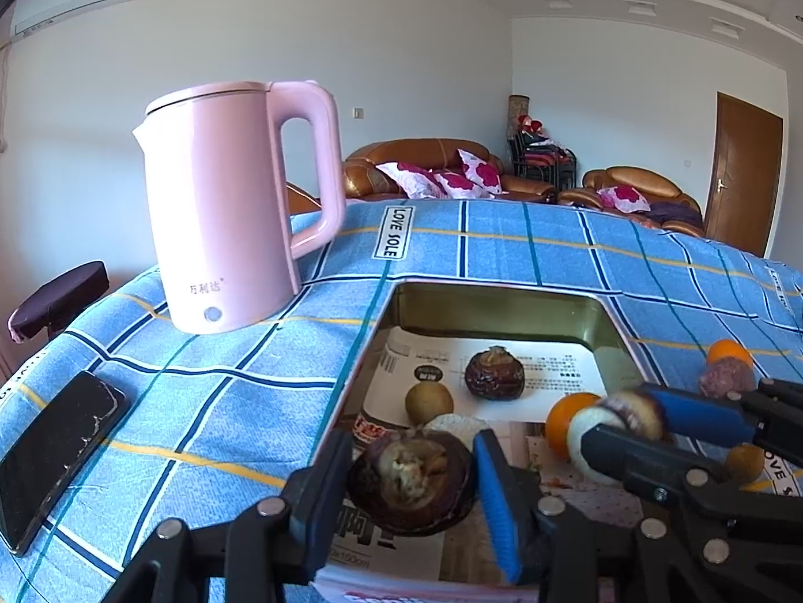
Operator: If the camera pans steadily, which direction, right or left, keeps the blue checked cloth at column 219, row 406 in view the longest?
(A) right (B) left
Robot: (B)
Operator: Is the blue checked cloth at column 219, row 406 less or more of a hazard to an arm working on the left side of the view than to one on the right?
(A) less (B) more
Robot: (B)
